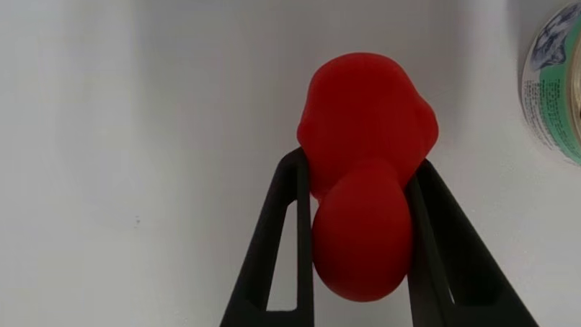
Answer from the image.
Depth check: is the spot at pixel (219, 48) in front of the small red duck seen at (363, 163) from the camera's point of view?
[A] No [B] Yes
A
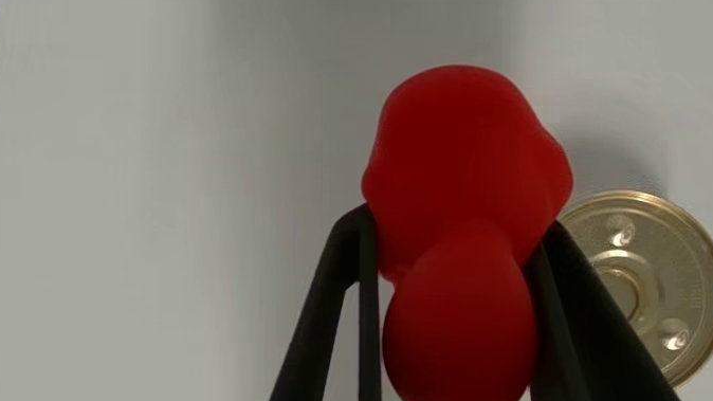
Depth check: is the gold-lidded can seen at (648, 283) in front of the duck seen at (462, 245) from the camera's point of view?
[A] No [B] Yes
A
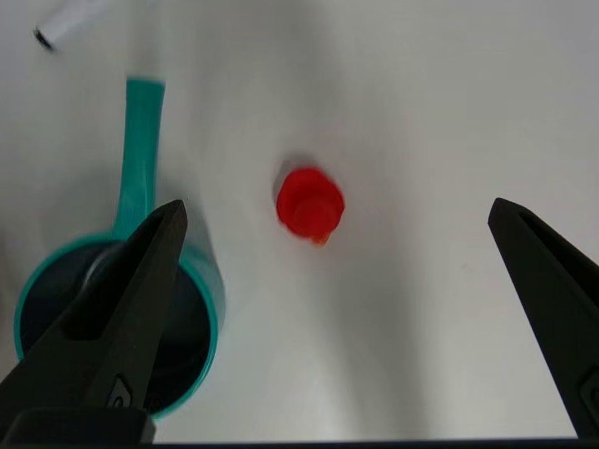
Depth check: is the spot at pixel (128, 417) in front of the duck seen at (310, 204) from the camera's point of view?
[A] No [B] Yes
B
